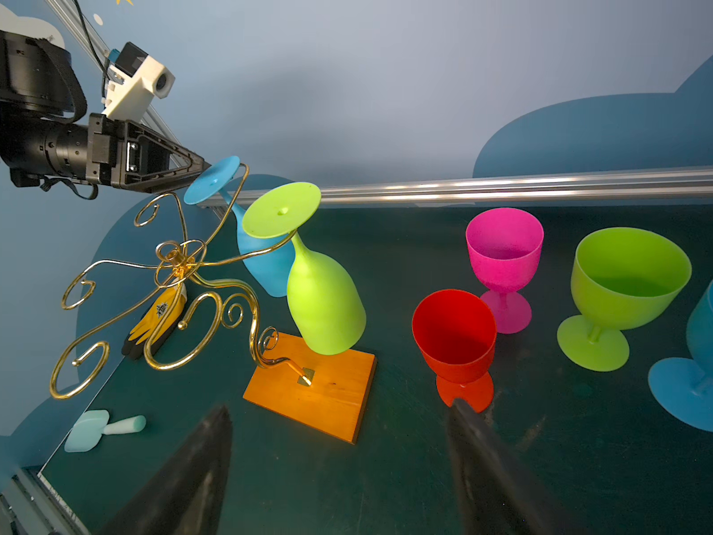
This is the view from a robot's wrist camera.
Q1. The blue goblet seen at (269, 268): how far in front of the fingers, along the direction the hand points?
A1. 11.2 inches

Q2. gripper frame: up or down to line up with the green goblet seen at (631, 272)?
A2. down

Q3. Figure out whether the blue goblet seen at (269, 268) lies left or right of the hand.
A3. left

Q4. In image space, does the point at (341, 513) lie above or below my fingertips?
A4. below

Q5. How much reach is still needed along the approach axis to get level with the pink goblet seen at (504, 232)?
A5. 12.1 inches

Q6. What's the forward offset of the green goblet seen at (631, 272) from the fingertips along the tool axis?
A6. 8.6 inches

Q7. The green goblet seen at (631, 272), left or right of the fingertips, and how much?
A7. 13.1 inches to the right

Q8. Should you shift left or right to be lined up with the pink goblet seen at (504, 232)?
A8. right

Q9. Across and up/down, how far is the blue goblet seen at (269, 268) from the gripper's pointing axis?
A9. 3.2 inches to the left / 4.6 inches down

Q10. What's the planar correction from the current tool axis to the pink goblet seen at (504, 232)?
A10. 9.3 inches to the right / 3.2 inches down

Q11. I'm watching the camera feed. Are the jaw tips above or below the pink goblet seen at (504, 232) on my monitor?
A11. below

